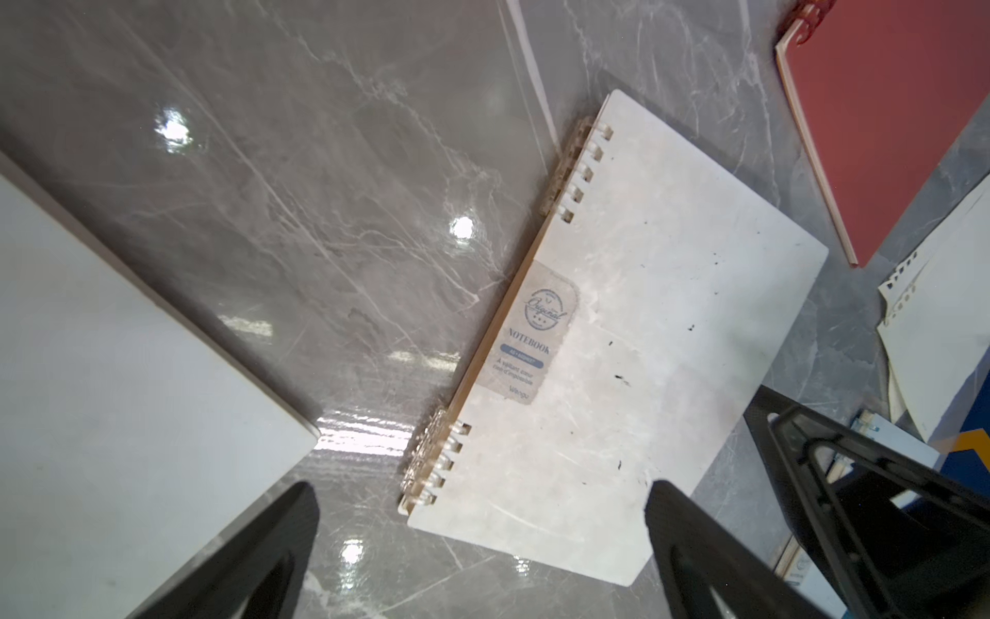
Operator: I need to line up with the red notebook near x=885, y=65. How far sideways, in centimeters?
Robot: For the red notebook near x=885, y=65: 26.0 cm right.
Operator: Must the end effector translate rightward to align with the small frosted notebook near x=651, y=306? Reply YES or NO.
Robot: YES
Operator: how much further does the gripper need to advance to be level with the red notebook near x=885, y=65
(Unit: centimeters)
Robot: 20.2 cm from the fingertips.
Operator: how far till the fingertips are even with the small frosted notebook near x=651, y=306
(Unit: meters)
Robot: 0.097 m forward.
